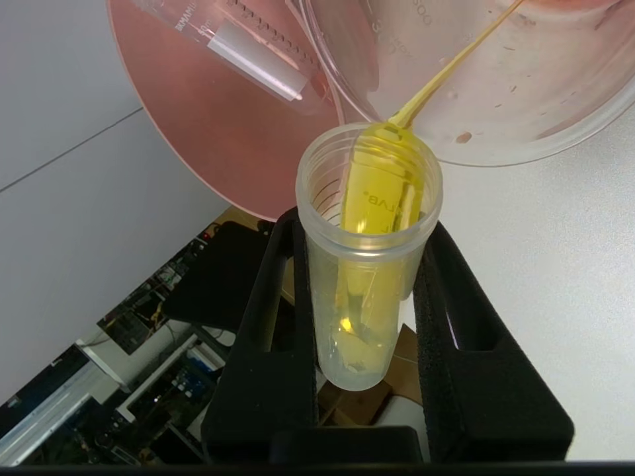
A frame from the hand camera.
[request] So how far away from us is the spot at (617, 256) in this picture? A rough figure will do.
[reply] Estimated at 22 cm.
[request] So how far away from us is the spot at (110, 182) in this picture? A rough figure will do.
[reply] Estimated at 44 cm.
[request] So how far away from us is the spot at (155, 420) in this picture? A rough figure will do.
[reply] Estimated at 247 cm.
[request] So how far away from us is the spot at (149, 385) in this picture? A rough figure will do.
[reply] Estimated at 253 cm.
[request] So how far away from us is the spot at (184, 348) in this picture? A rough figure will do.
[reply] Estimated at 262 cm.
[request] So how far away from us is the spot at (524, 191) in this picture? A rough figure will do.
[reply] Estimated at 23 cm.
